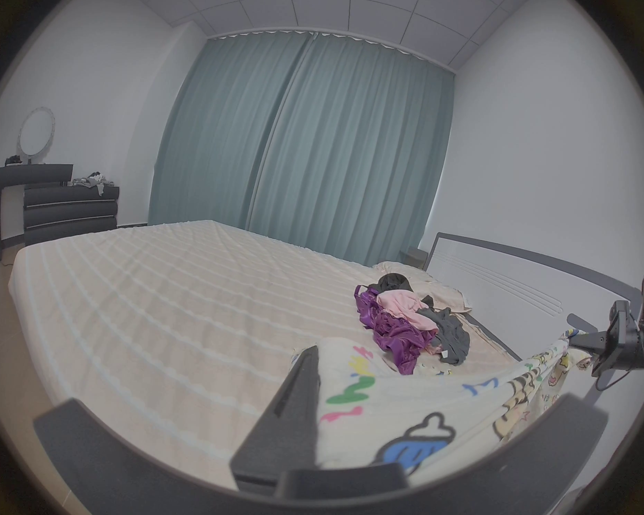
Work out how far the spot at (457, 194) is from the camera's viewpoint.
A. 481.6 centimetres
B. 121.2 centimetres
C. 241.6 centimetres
B. 121.2 centimetres
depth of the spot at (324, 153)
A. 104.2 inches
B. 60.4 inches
B. 60.4 inches
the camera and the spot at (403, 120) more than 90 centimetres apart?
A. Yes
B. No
A. Yes
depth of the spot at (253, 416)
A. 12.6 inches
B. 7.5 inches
B. 7.5 inches
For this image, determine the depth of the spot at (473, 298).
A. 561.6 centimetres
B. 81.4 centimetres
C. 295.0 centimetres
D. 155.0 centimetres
B. 81.4 centimetres
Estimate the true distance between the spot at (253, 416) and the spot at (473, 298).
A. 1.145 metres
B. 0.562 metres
A. 1.145 metres
